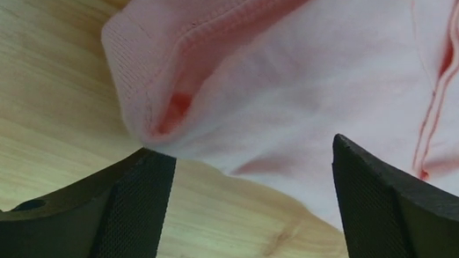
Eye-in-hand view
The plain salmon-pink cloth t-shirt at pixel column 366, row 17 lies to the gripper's right.
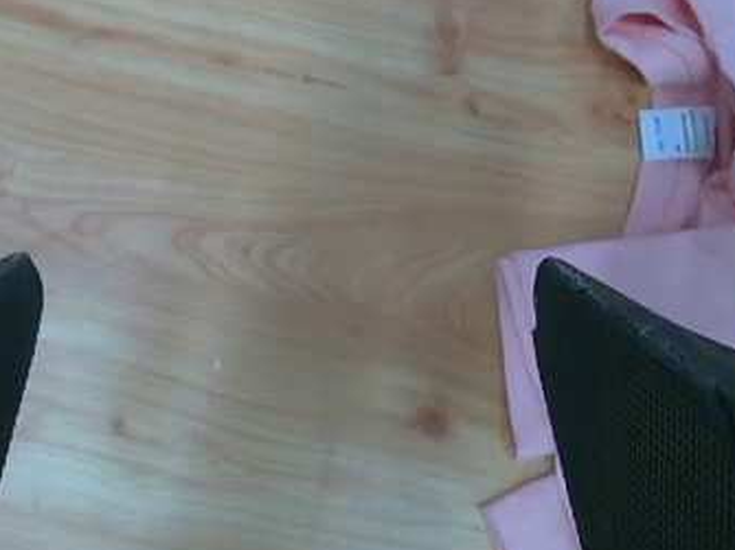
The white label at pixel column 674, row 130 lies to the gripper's right.
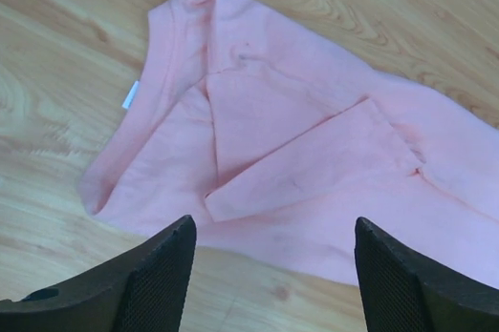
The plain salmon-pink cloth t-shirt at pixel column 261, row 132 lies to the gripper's left.
